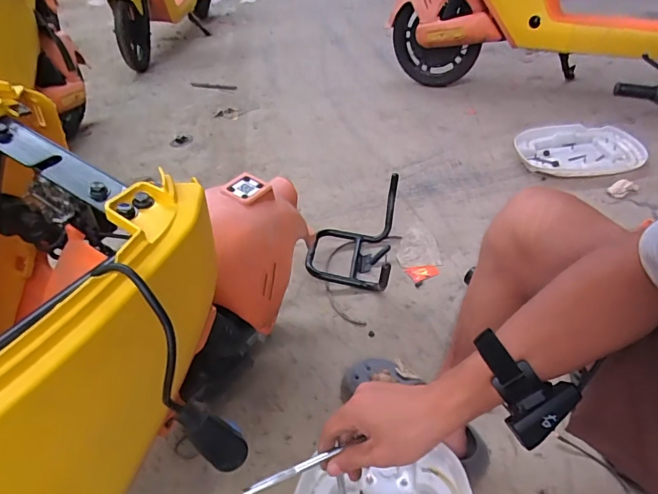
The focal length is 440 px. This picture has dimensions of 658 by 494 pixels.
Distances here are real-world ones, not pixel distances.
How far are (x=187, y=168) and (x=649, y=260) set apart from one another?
1.522 metres

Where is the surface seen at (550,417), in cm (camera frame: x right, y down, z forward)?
(19.8, 15.2, 37.8)

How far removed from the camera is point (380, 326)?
36.17 inches

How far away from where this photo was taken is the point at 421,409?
0.381 m

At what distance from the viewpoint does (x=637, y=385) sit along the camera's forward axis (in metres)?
0.373

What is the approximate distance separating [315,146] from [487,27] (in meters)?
0.876

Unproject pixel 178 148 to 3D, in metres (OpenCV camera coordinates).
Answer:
(-0.567, -0.375, 1.726)

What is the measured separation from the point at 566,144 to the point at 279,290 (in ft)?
3.778

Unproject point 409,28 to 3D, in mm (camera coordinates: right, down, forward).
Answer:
(366, -990, 1980)

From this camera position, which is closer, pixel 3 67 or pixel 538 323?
pixel 538 323

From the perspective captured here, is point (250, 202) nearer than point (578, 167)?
Yes

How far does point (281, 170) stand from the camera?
1.519 metres

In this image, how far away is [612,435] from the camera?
392mm

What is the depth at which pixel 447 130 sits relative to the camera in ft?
5.204

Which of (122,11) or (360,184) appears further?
(122,11)

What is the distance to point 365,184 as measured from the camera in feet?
4.479

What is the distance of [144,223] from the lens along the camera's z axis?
0.346 meters

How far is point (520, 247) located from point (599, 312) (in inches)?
5.14

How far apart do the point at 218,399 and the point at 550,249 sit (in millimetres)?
485

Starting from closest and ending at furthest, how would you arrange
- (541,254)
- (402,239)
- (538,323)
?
(538,323), (541,254), (402,239)

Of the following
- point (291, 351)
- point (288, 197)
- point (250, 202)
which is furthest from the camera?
point (291, 351)

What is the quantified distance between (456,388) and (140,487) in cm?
61.5

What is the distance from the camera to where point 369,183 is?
1.368 metres
